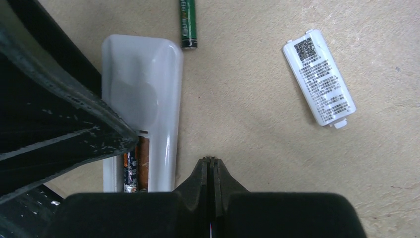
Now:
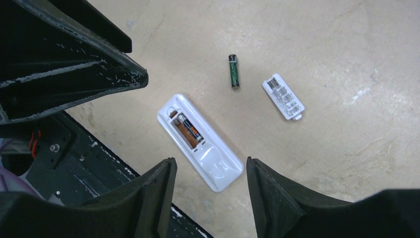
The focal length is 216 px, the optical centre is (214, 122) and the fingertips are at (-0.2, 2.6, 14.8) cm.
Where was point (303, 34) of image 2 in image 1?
out of view
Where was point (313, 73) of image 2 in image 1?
[385, 39]
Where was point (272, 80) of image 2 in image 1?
[304, 42]
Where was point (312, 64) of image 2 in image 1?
[388, 20]
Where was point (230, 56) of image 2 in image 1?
out of view
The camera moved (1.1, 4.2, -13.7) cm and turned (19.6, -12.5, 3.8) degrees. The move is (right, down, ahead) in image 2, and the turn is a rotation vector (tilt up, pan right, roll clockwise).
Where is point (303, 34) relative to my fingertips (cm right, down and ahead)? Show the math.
Same point in image 1: out of view, so can't triangulate
Estimated depth ≈ 25.8 cm
Right of the camera ≈ 10.8 cm
Down from the camera ≈ -10.6 cm
Offset = (right, down, depth) − fingertips = (10.8, -10.6, 25.8) − (-0.2, 2.6, 14.8) = (11.0, -13.2, 11.0) cm
Between the fingers? no
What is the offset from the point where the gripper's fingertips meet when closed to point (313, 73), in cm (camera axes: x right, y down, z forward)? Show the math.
Same point in image 1: (385, 39)
Lens distortion: small
Without the rotation = (385, 39) rotated by (-19.6, 12.5, -3.8) degrees = (453, 94)
Parallax in x = 453 − 313 = 140 px
Pixels from centre = 453 − 214 = 239 px
Depth = (focal length × move right − pixels from centre × move ahead) ÷ parallax = (216 × 1.1 − 239 × (-13.7)) ÷ 140 = (237.6 − (-3274.3)) ÷ 140 = 3511.9 ÷ 140 = 25.1 cm
Right of the camera ≈ 11.7 cm
Down from the camera ≈ -5.7 cm
Offset = (right, down, depth) − fingertips = (11.7, -5.7, 25.1) − (-0.2, 2.6, 14.8) = (11.9, -8.3, 10.3) cm
Between the fingers? no
